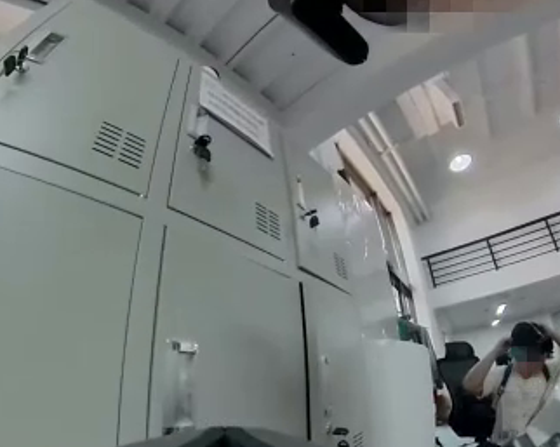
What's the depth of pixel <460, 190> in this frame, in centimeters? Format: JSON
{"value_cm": 599.0}

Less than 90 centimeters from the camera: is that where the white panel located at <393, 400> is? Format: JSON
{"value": true}

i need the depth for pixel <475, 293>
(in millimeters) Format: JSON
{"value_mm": 5157}

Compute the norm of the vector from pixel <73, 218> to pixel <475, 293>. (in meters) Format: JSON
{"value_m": 6.828}

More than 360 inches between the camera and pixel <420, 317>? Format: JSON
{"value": false}

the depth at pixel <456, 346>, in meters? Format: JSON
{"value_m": 2.121}

